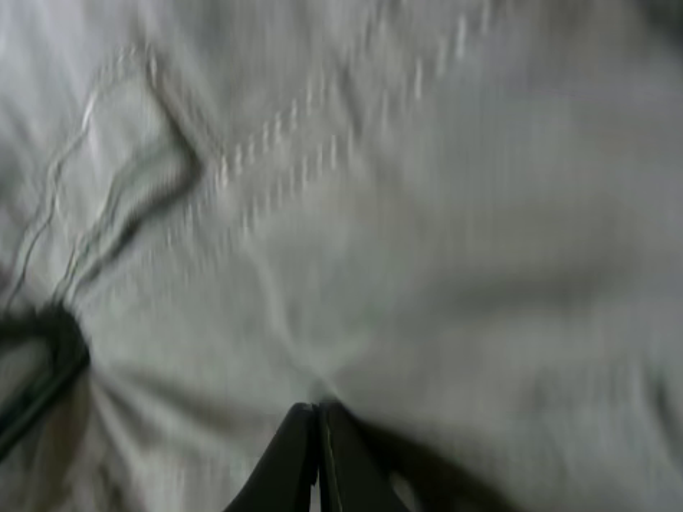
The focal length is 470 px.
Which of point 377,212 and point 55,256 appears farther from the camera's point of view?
point 55,256

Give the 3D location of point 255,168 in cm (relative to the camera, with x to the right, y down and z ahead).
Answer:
(-2.0, -2.1, 10.9)

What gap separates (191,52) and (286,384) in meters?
0.09

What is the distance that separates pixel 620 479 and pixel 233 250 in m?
0.09

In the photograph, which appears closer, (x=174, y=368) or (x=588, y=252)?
(x=588, y=252)

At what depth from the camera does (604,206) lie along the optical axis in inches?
3.01

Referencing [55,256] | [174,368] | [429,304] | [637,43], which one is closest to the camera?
[637,43]

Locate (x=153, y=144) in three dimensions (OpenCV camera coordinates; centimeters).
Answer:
(-5.1, -3.0, 12.4)

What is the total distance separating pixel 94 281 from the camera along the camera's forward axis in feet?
0.48

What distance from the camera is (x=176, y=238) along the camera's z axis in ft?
0.41

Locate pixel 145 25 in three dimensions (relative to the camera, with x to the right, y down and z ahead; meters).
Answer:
(-0.051, -0.060, 0.117)

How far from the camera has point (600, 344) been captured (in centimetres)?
8.2

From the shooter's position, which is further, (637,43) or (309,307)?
(309,307)

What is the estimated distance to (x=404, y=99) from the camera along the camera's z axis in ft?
0.29

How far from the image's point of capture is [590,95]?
0.07m

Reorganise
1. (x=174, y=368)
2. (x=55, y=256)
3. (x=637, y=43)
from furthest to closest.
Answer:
(x=55, y=256)
(x=174, y=368)
(x=637, y=43)

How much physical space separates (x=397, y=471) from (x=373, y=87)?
82 mm

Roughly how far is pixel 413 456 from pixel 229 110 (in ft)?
0.29

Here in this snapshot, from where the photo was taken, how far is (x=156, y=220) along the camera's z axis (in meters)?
0.13

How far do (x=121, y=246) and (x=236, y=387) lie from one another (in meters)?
0.06

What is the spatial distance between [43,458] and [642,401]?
0.600 ft

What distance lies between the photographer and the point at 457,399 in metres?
0.10

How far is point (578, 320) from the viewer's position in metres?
0.08
